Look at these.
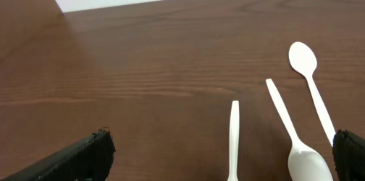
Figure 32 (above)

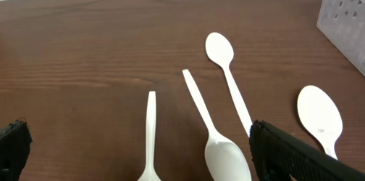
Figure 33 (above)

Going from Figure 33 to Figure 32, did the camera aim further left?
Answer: yes
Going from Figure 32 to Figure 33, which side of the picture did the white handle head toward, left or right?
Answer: left
